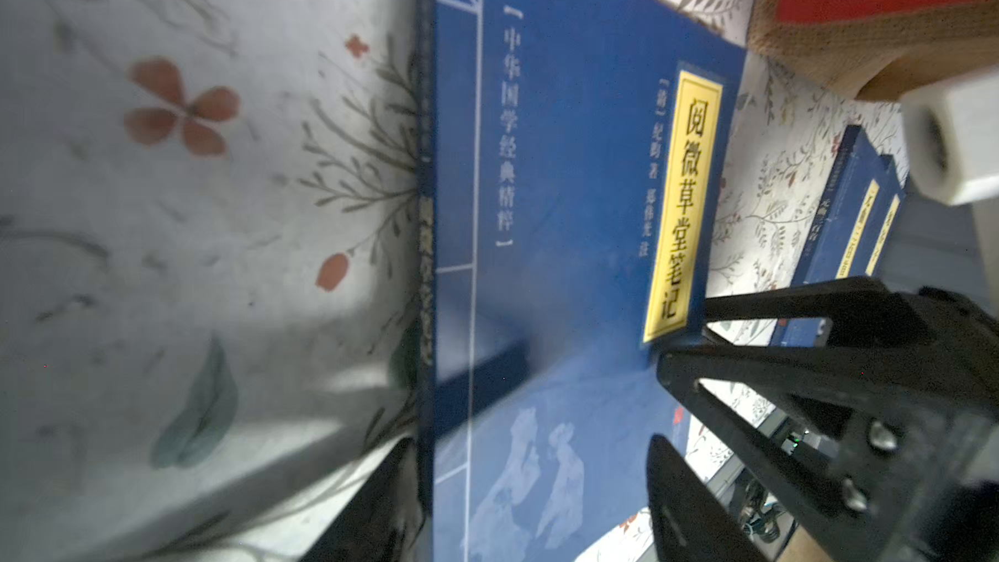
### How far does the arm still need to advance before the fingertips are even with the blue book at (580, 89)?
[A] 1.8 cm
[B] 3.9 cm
B

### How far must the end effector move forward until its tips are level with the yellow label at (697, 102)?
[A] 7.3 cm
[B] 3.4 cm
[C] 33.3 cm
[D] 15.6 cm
A

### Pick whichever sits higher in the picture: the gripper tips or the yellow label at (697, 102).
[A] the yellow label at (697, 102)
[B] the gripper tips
A

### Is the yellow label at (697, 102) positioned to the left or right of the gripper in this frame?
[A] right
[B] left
A

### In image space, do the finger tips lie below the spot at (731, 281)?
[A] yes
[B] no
A

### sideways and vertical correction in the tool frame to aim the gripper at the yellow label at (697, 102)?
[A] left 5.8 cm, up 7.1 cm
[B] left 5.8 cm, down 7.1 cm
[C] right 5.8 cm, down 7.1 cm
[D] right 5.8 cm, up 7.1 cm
D

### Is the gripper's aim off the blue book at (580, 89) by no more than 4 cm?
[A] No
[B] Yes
A

